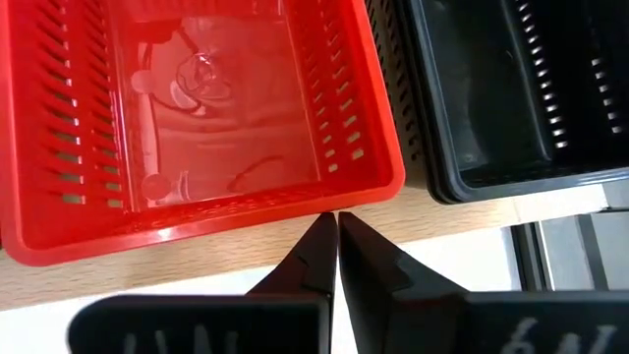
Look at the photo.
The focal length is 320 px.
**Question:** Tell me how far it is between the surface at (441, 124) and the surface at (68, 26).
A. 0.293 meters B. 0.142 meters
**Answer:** B.

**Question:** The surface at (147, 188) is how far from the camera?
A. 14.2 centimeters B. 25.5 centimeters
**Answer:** A.

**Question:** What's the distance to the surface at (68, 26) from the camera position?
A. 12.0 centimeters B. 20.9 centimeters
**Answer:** A.

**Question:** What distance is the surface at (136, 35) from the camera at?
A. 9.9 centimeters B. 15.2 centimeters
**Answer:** B.

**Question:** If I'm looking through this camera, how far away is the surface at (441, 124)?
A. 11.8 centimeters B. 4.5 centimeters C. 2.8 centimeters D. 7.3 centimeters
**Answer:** A.

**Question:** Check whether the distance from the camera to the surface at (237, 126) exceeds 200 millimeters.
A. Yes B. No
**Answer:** B.

